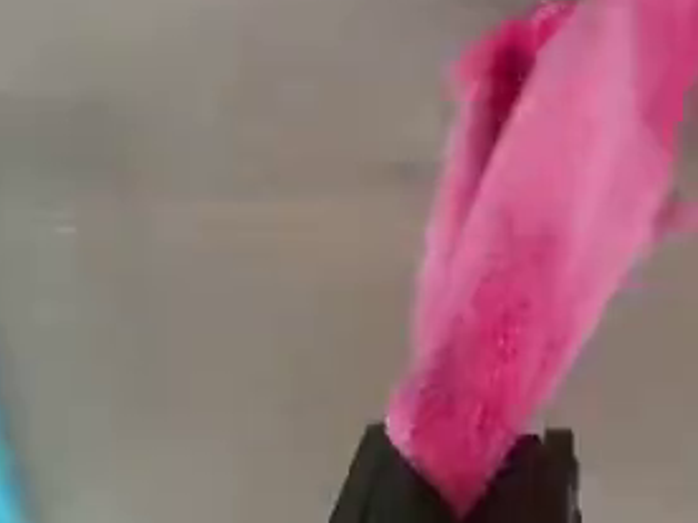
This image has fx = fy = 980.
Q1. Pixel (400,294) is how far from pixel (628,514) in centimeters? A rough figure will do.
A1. I get 19 centimeters.

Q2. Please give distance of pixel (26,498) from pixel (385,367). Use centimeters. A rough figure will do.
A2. I get 25 centimeters.

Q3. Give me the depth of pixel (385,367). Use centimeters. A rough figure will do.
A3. Its depth is about 56 centimeters.

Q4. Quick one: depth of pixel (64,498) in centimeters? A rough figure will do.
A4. Pixel (64,498) sits about 66 centimeters away.

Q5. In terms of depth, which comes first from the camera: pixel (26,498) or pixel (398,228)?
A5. Should be pixel (398,228).

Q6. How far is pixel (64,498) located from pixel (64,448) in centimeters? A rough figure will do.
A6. It comes to 4 centimeters.

